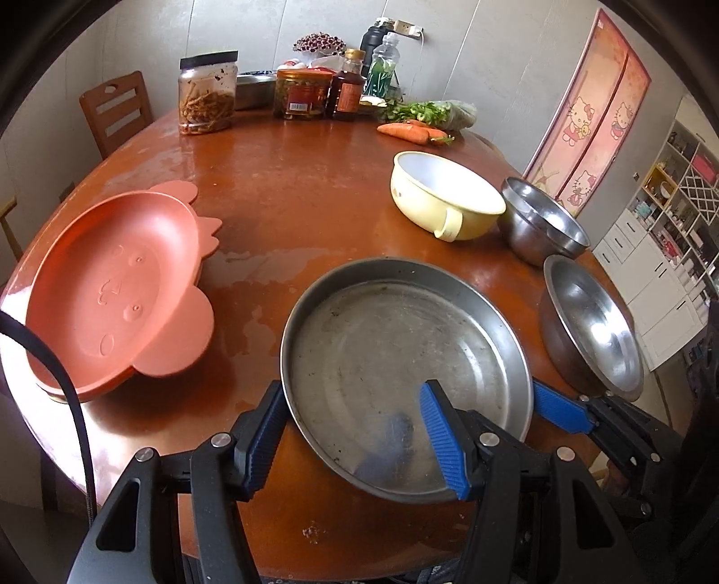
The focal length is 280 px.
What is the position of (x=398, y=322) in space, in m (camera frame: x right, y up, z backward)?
(0.025, -0.005, -0.164)

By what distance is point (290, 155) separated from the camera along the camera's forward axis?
286 mm

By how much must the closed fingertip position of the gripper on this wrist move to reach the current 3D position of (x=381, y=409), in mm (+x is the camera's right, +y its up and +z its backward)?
(13, -14, -2)

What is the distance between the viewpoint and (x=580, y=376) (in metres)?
0.14

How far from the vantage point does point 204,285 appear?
0.504 ft

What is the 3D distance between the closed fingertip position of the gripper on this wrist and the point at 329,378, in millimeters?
14

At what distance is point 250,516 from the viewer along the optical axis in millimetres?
88

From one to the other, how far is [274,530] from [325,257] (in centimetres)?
16.7

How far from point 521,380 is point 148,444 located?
7.91 inches

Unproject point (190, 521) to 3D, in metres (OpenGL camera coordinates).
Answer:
(-0.073, -0.091, -0.078)

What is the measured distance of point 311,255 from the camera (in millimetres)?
187

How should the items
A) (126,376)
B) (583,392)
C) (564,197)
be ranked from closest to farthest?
(126,376) < (583,392) < (564,197)

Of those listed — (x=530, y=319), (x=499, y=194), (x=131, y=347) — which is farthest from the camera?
(x=499, y=194)

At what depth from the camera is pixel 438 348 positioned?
0.16 meters

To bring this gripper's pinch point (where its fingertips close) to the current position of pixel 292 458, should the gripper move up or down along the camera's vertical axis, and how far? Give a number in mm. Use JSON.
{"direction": "down", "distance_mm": 30}

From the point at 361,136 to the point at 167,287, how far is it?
1.261 ft

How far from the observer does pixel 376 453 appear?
0.12m

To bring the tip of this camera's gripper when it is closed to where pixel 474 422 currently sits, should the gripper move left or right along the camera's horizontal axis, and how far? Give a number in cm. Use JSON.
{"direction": "right", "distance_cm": 4.4}

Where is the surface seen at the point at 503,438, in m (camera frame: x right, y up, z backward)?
(0.051, -0.043, -0.079)

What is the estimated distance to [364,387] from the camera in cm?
13.7

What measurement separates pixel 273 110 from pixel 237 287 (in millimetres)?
430

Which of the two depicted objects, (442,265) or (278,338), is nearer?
(278,338)

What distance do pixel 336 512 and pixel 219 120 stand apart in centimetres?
48.0

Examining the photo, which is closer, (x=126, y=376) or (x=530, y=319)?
(x=126, y=376)

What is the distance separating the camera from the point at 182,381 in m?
0.12

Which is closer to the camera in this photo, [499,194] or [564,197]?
[499,194]

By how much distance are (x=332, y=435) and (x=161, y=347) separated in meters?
0.08
